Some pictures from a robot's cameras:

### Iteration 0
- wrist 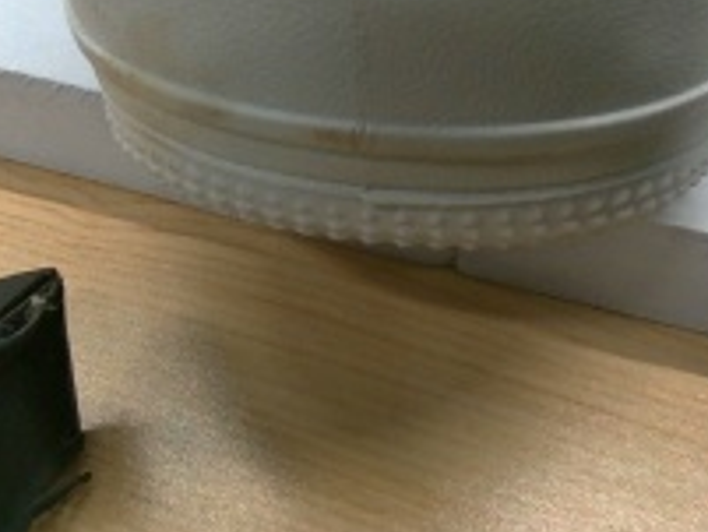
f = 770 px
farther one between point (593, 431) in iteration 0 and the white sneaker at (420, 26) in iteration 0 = point (593, 431) in iteration 0

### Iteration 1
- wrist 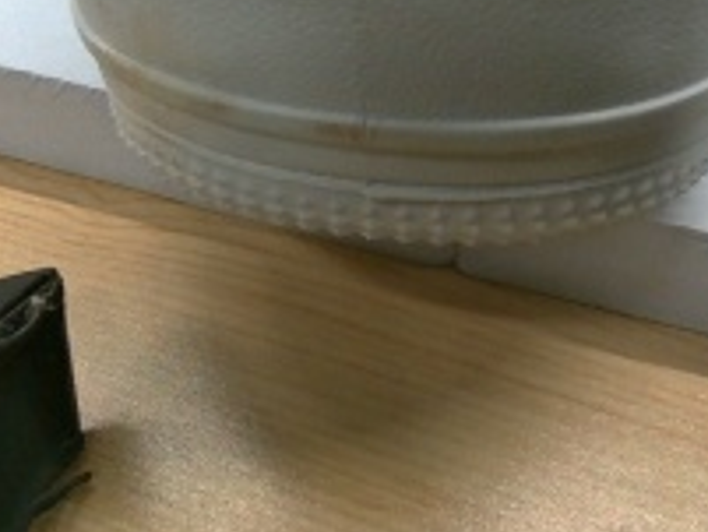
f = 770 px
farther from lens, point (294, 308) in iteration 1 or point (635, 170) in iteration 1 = point (294, 308) in iteration 1
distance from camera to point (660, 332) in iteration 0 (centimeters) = 10.7
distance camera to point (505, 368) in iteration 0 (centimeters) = 10.4
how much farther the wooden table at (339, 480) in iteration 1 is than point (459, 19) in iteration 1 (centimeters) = 3.5
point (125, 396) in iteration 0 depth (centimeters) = 10.3
